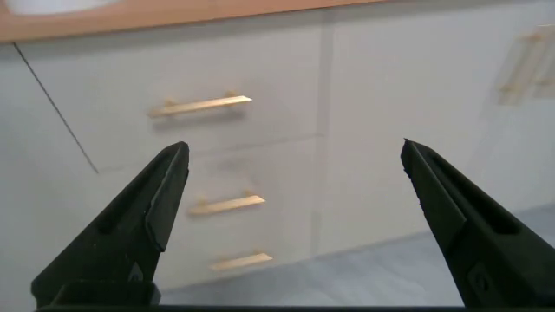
Distance from camera: which is greater, the top drawer handle at [200, 107] or the spot at pixel [545, 193]? spot at pixel [545, 193]
What's the depth of the spot at pixel [462, 135] in this frame in cm? Just the number. 59.4
I need to know: is the spot at pixel [123, 107] nearer the camera than the spot at pixel [191, 224] is? yes
Judging by depth only, is the spot at pixel [212, 65] nearer to the viewer than the spot at pixel [435, 295]? yes
